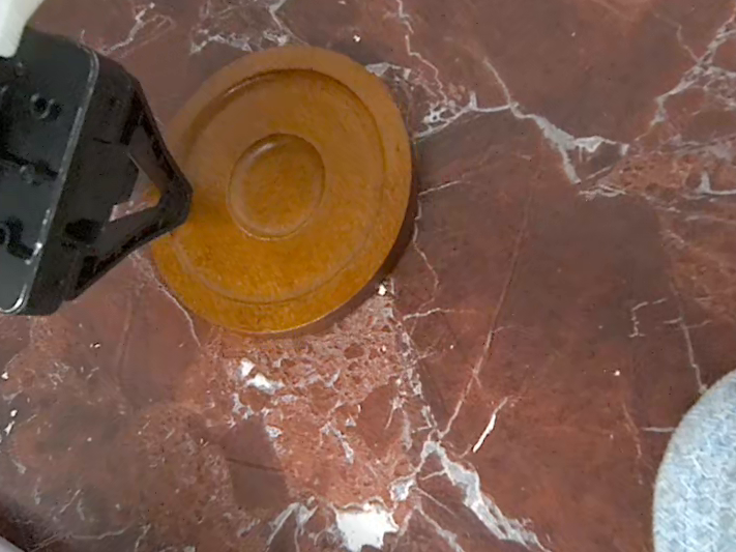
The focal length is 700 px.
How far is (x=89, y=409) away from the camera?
0.930 ft

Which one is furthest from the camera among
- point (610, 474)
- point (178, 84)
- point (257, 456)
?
point (178, 84)

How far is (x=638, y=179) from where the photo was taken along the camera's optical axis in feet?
0.806

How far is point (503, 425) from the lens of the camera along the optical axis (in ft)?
0.783

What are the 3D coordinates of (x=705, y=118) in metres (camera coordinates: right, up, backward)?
(0.121, 0.053, -0.244)

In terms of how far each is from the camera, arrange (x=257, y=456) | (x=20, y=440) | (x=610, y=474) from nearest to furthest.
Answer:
(x=610, y=474)
(x=257, y=456)
(x=20, y=440)

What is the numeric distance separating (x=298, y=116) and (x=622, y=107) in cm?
12.3

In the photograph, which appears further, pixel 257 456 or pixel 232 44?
pixel 232 44

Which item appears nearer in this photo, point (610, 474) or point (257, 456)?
point (610, 474)

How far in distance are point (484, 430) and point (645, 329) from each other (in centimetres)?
6.3

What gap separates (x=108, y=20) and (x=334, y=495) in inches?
8.88

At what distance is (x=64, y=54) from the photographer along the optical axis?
0.594 ft

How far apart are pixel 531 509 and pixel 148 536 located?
14.0cm

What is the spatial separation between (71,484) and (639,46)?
0.875 ft

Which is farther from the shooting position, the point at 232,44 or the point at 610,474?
the point at 232,44

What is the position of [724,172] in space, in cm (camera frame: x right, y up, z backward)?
(12.5, 3.4, -23.8)

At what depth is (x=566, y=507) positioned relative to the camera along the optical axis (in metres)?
0.227

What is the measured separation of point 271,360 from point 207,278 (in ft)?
0.128

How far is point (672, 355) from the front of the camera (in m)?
0.229

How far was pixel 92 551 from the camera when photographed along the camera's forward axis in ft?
0.883

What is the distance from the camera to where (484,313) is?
0.817 feet

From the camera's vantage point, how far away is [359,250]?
0.258 meters

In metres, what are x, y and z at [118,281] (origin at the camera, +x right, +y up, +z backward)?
(-0.101, -0.002, -0.294)
